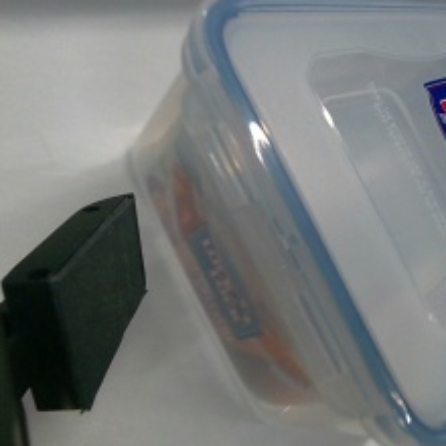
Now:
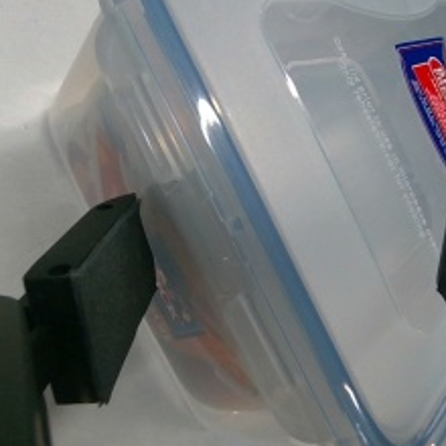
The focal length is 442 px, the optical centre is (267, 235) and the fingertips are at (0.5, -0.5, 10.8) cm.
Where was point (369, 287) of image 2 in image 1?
[404, 295]
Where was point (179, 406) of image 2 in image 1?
[239, 402]
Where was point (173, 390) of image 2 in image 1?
[233, 387]
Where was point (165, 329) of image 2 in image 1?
[227, 331]
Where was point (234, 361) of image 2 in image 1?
[289, 357]
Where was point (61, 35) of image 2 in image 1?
[142, 87]
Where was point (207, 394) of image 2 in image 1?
[264, 390]
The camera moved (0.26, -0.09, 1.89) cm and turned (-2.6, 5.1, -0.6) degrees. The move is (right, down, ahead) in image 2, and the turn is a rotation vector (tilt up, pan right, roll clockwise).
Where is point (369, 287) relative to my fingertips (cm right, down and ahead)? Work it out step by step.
Match in image 1: (404, 295)
Lens distortion: small
Corrected for the turn = (404, 295) rotated by (2.6, -5.1, 0.6) degrees = (361, 275)
Parallax in y = 275 - 287 = -12 px
Pixels from centre = 275 - 235 = 40 px
Depth = (focal length * move down - pixels from centre * move ahead) / parallax = (442 * (-0.09) - 40 * 1.89) / (-12) = (-39.78 - 75.6) / (-12) = -115.38 / (-12) = 9.6 cm
Right of the camera = (x - centre x) * depth / focal length = (369 - 267) * 9.6 / 442 = 2.2 cm
Down from the camera = (y - centre y) * depth / focal length = (287 - 235) * 9.6 / 442 = 1.1 cm
From the fingertips = (right, down, depth) - fingertips = (2.2, 1.1, 9.6) - (0.5, -0.5, 10.8) = (1.7, 1.6, -1.2) cm
Between the fingers? maybe
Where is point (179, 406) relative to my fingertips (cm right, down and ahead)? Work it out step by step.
Match in image 1: (239, 402)
Lens distortion: small
Corrected for the turn = (239, 402) rotated by (2.6, -5.1, 0.6) degrees = (198, 380)
Parallax in y = 380 - 406 = -26 px
Pixels from centre = 380 - 235 = 145 px
Depth = (focal length * move down - pixels from centre * move ahead) / parallax = (442 * (-0.09) - 145 * 1.89) / (-26) = (-39.78 - 274.05) / (-26) = -313.83 / (-26) = 12.1 cm
Right of the camera = (x - centre x) * depth / focal length = (179 - 267) * 12.1 / 442 = -2.4 cm
Down from the camera = (y - centre y) * depth / focal length = (406 - 235) * 12.1 / 442 = 4.7 cm
From the fingertips = (right, down, depth) - fingertips = (-2.4, 4.7, 12.1) - (0.5, -0.5, 10.8) = (-2.9, 5.2, 1.3) cm
Between the fingers? no
